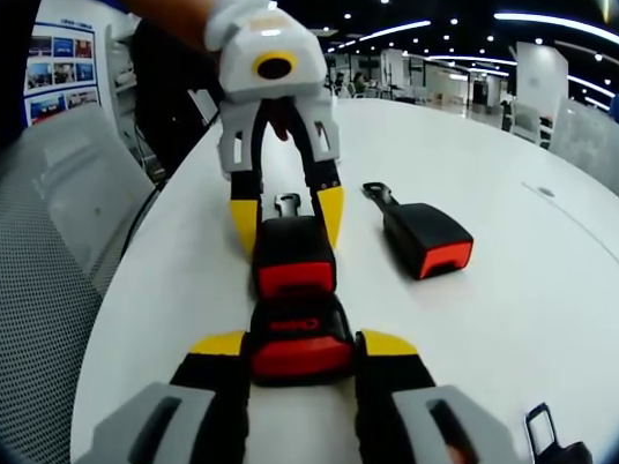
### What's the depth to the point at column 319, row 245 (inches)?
6 in

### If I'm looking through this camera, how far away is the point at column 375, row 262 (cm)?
18 cm

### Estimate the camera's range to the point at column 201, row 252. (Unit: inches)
8 in

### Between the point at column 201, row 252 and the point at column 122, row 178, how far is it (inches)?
8 in

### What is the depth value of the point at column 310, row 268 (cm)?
14 cm

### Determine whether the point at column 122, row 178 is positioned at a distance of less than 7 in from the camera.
no

